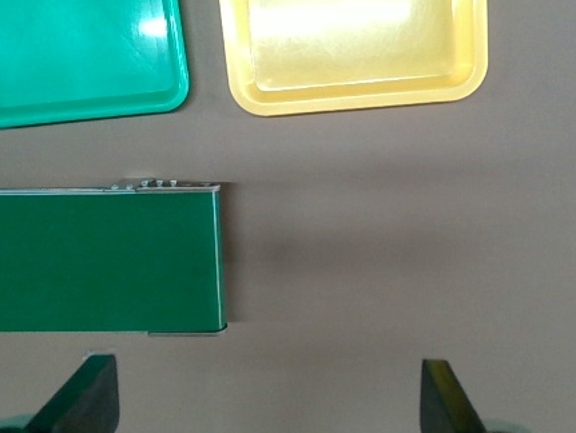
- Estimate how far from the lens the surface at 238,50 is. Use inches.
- around 20.8 in
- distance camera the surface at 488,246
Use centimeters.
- around 58.1 cm
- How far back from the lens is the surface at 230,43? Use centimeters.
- around 52.6 cm
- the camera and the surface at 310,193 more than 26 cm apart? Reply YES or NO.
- YES
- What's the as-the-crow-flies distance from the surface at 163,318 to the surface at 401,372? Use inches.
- around 11.4 in
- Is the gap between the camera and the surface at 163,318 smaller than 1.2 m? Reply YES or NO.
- YES
